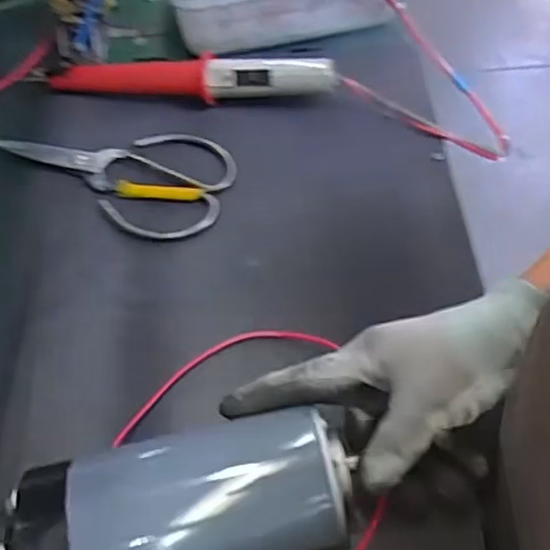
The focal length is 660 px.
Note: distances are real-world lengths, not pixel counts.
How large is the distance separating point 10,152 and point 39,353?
0.20 m

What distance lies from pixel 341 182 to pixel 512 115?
1.38 meters

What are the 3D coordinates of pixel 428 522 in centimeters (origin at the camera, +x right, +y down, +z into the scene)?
(8.6, 13.9, 37.4)

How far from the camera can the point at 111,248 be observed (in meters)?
0.50

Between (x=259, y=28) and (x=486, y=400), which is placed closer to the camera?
(x=486, y=400)

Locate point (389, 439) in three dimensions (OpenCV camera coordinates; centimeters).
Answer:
(5.9, 8.4, 34.0)

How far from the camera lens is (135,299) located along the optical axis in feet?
1.57

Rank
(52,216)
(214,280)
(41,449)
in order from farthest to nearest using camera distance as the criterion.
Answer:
(52,216), (214,280), (41,449)

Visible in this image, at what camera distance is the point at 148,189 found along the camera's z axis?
1.748ft

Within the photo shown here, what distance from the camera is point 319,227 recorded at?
0.49m

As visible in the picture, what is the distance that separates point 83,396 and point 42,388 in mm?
27

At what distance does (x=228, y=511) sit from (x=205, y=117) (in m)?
0.37

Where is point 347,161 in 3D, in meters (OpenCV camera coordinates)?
(0.060, -0.093, 0.537)

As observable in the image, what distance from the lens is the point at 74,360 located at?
1.456 feet

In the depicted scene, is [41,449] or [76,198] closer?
[41,449]

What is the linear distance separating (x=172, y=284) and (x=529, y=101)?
155.2 cm

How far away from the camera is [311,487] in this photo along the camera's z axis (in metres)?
0.34

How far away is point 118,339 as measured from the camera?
0.45m

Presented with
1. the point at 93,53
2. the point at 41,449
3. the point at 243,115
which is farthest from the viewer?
the point at 93,53

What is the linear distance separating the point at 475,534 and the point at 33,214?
0.39 metres

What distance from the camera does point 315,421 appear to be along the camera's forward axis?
34.9 cm

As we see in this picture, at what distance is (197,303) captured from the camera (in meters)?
0.47
